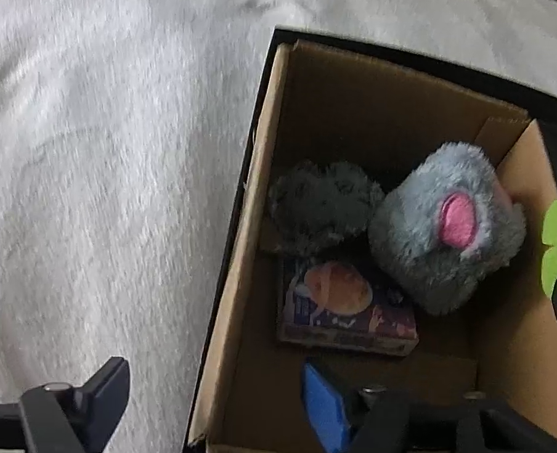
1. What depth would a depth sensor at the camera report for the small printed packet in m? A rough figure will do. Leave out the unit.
0.21
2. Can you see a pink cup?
no
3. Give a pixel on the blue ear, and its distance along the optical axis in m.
not in view
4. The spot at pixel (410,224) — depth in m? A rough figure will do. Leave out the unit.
0.18
